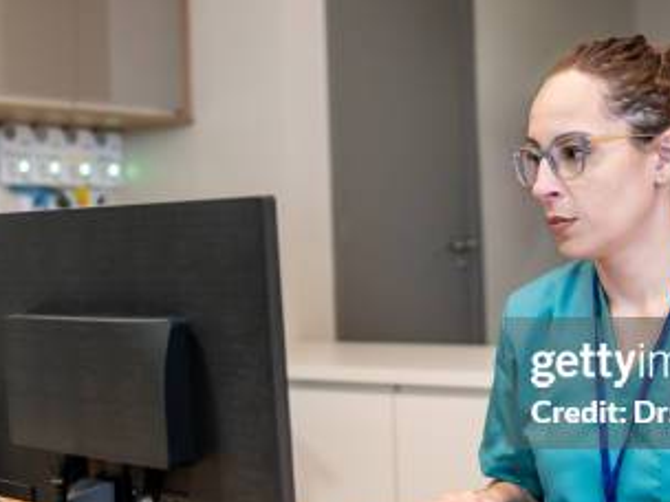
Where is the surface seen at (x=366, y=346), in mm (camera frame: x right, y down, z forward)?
(93, 278, 3632)

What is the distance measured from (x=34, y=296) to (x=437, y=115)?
363cm

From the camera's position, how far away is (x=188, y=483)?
47.7 inches

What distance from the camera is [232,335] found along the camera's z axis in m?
1.14

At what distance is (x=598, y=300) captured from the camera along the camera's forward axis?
1643 millimetres

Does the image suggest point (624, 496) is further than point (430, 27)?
No

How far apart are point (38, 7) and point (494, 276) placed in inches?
89.9

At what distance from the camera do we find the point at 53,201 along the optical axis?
160 inches

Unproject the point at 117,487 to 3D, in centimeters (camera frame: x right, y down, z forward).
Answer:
(-22, 24, 127)

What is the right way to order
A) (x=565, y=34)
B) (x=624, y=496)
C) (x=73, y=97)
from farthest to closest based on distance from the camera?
1. (x=565, y=34)
2. (x=73, y=97)
3. (x=624, y=496)

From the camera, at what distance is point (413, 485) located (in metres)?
2.98

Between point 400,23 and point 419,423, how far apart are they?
209 centimetres

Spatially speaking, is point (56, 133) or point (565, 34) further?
point (565, 34)

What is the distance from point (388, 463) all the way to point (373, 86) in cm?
185

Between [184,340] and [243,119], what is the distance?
9.80 ft

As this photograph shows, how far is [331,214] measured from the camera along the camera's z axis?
13.9ft

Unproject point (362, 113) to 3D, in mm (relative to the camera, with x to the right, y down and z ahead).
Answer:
(99, -492, 4466)

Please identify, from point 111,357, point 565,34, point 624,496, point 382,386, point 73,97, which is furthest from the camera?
point 565,34

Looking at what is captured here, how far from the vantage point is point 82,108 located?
3820 millimetres

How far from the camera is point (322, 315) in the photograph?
415 centimetres

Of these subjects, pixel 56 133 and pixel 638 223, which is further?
pixel 56 133

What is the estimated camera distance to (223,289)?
45.1 inches

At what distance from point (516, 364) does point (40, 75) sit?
237 centimetres
